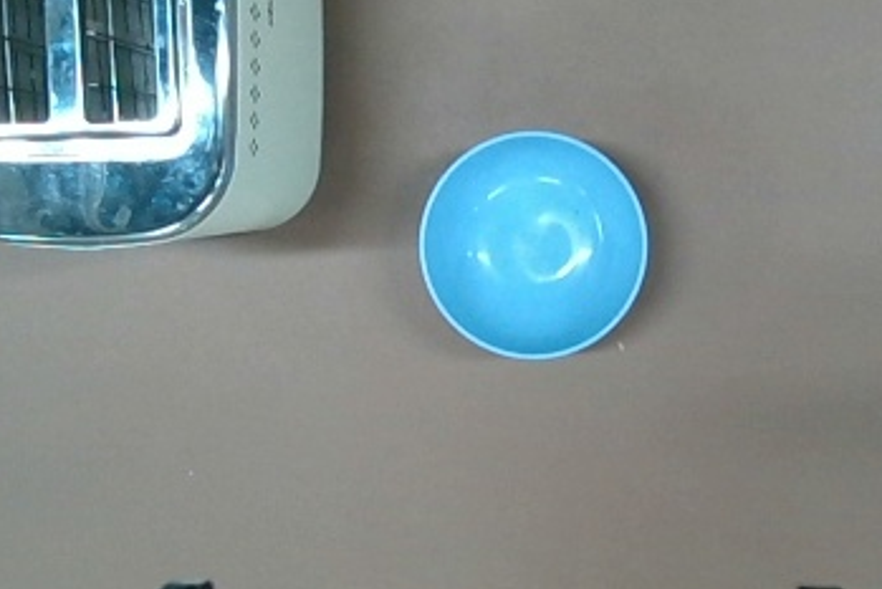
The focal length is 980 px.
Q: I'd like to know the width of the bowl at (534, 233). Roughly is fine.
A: It measures about 0.14 metres.
